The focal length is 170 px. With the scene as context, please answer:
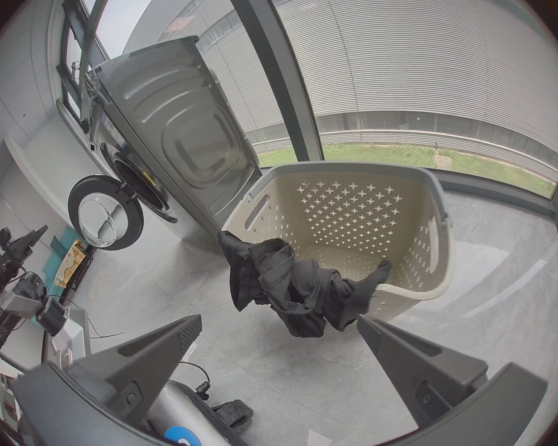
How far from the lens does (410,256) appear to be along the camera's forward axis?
1.056ft

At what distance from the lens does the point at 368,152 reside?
733 millimetres

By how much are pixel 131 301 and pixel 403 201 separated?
145.1 centimetres

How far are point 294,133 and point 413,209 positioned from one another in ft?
1.866

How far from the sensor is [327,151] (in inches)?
33.26

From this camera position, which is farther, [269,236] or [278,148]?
[278,148]

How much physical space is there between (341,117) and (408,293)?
773mm

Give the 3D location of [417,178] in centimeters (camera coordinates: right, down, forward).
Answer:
(25.8, -8.7, 25.5)

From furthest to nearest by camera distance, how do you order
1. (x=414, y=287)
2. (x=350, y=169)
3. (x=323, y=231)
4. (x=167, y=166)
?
(x=323, y=231) > (x=167, y=166) > (x=350, y=169) > (x=414, y=287)

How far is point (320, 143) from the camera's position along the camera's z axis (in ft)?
2.667

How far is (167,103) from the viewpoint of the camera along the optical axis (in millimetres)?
366

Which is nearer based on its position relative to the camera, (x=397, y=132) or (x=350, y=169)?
(x=350, y=169)

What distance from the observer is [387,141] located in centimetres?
64.5

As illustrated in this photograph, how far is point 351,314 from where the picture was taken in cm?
19.6

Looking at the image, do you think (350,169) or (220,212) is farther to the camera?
(220,212)

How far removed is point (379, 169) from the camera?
302 millimetres

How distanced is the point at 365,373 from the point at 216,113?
0.920 metres

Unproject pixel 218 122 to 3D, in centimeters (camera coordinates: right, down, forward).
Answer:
(-21.1, -36.0, 52.9)

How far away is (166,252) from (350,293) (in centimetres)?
119.6

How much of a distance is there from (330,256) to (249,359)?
1.453 feet

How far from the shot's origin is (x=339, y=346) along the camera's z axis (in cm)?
38.4

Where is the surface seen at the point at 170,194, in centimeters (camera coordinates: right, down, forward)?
(-31.9, -8.6, 43.9)

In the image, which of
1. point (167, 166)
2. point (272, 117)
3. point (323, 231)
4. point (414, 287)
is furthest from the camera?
point (272, 117)
